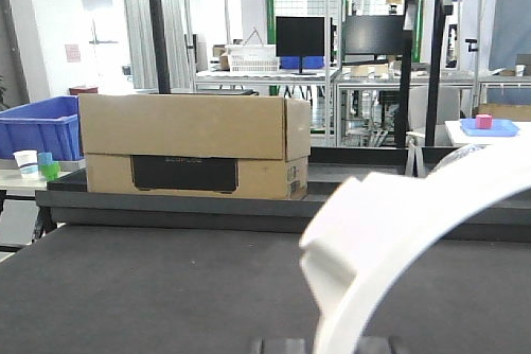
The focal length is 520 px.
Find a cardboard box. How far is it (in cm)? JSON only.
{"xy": [175, 144], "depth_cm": 114.5}
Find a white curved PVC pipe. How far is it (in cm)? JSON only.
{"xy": [378, 222], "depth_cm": 8.5}
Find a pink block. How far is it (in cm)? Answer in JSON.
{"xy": [484, 121], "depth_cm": 236.4}
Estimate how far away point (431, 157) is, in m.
1.97
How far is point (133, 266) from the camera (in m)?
1.01
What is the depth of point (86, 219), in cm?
121.7
